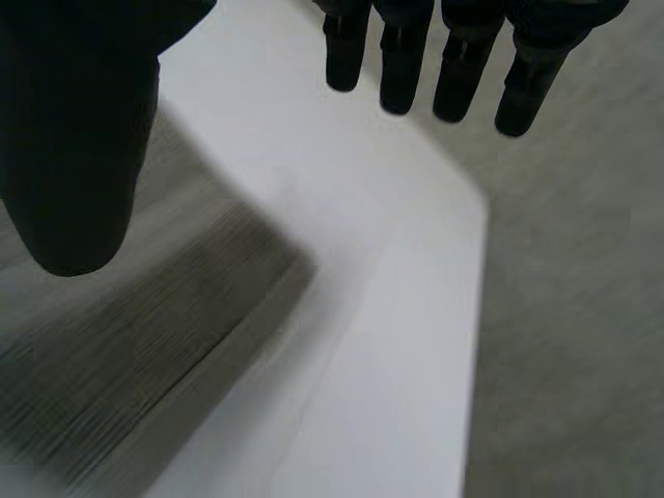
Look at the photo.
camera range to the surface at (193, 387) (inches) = 8.0
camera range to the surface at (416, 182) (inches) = 21.6
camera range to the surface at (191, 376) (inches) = 8.1
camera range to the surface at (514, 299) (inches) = 29.8
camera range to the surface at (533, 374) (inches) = 32.4
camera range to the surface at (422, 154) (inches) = 25.2
